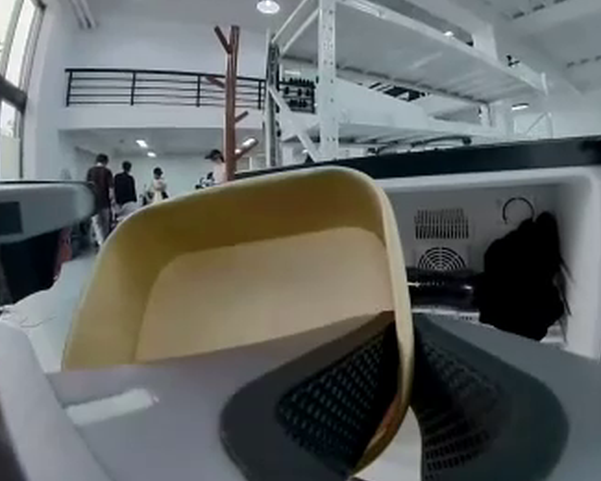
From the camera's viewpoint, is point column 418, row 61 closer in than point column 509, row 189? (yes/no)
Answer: no
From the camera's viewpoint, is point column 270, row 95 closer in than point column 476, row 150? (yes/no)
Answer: no
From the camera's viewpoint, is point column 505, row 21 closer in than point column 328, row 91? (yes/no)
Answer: no
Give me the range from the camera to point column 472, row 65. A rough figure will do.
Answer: roughly 1.11 m
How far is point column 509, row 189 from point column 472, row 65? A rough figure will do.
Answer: roughly 1.32 m
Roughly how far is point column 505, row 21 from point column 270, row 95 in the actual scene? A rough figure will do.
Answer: roughly 2.59 m
